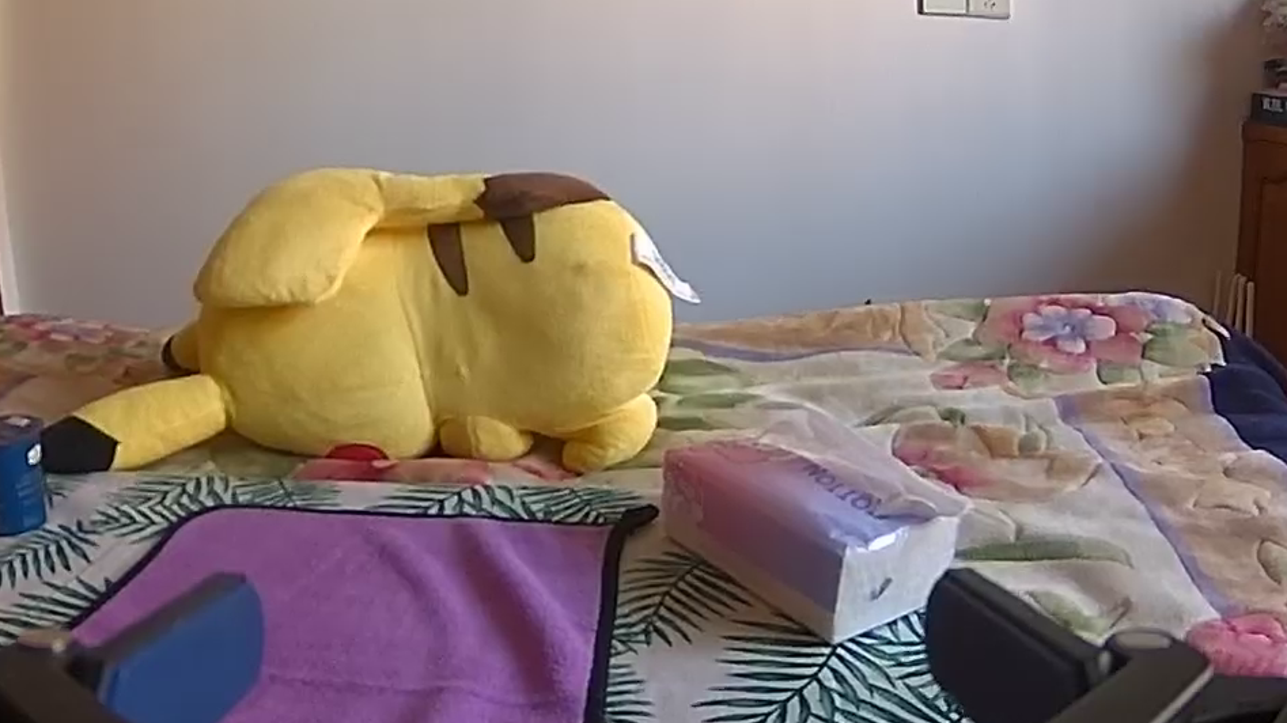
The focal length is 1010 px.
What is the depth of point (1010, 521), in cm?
62.4
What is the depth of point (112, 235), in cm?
187.4
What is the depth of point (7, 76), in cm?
179.2
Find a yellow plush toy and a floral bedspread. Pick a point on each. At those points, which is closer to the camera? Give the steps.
Yellow plush toy: pixel (371, 307), depth ≈ 74.9 cm
Floral bedspread: pixel (1119, 504), depth ≈ 63.2 cm
Comparison: 63.2 < 74.9
Closer: floral bedspread
